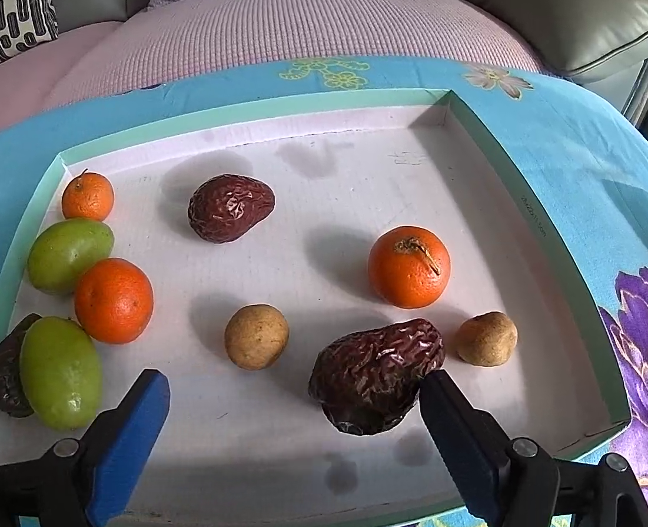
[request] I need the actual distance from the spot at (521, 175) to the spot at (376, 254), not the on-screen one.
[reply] 0.098 metres
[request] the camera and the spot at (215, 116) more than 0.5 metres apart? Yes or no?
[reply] no
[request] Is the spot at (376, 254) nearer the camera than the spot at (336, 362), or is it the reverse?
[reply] the spot at (336, 362)
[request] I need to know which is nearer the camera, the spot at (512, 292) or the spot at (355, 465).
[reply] the spot at (355, 465)
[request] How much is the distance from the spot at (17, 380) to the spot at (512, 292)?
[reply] 0.234 metres
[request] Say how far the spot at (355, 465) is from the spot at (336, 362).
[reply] 0.043 metres
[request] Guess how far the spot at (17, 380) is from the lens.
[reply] 0.109 metres
